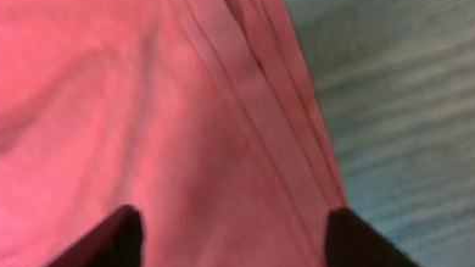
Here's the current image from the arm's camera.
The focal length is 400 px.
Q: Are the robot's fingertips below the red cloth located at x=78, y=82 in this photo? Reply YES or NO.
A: YES.
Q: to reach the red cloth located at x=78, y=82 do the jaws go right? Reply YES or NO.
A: NO.
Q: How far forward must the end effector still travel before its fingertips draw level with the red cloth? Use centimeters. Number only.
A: 7.6
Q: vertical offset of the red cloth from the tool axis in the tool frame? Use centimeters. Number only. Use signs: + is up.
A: 0.4
